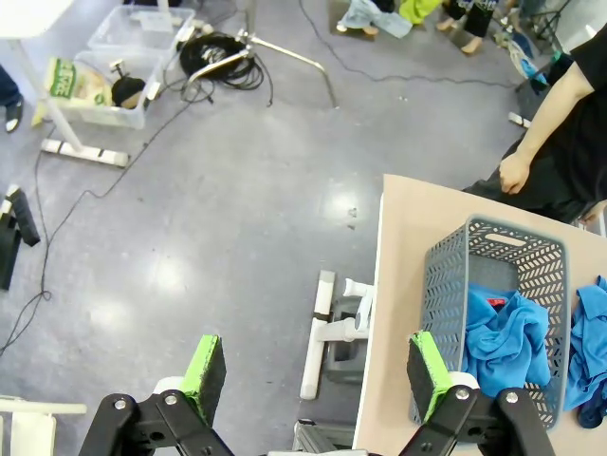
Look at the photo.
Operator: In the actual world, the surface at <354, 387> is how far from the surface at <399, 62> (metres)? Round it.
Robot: The distance is about 1.8m.
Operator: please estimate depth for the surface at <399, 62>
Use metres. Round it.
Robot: Estimated at 1.8m.
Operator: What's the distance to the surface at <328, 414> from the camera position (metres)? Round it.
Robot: Its depth is about 1.2m.
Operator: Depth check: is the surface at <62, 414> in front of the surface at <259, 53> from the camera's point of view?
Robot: Yep.
